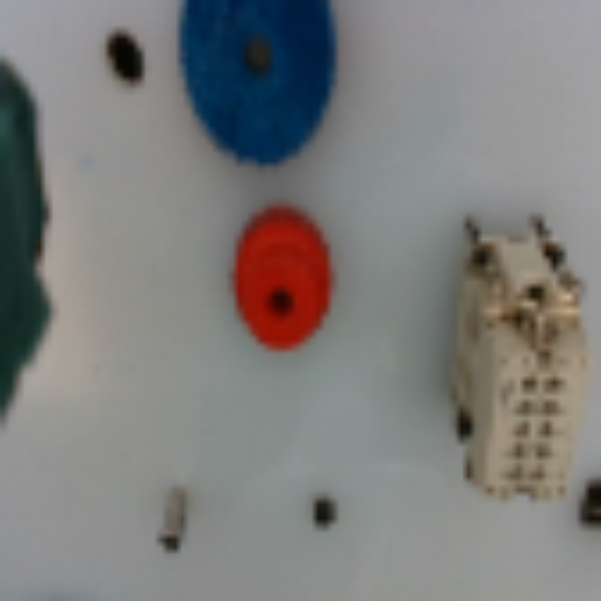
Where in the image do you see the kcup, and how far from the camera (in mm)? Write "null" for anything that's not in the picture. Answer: null
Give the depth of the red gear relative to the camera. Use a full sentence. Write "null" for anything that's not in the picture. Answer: The red gear appears at a camera distance of 292 millimeters.
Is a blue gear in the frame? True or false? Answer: true
